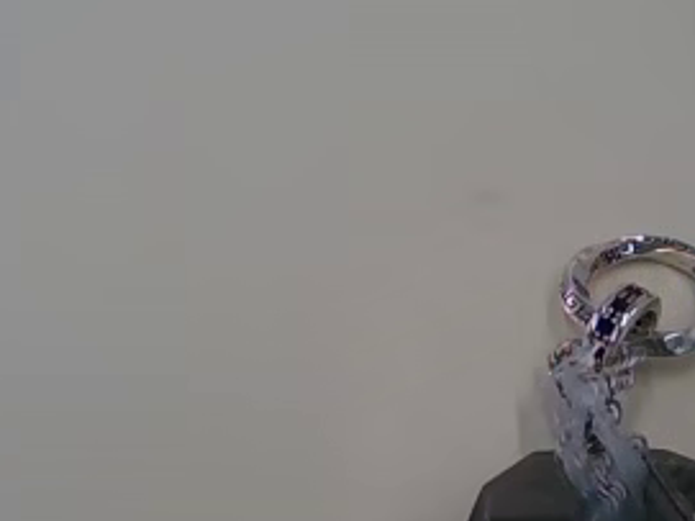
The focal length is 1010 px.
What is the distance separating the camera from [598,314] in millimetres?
115

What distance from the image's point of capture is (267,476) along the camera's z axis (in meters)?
0.109

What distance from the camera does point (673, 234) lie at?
125mm

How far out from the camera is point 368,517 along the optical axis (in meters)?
0.104

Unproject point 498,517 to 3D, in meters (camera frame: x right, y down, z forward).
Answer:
(0.012, 0.020, 0.076)

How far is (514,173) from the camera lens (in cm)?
13.7

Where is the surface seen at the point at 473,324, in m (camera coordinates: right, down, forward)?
(0.015, 0.008, 0.119)

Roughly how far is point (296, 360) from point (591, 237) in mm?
40

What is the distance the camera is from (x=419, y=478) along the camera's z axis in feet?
0.348

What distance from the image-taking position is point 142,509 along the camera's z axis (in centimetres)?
10.9

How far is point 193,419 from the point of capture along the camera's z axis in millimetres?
116

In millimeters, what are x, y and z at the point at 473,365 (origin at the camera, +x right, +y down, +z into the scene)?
(14, 12, 115)

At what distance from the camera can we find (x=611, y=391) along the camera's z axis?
0.104 meters
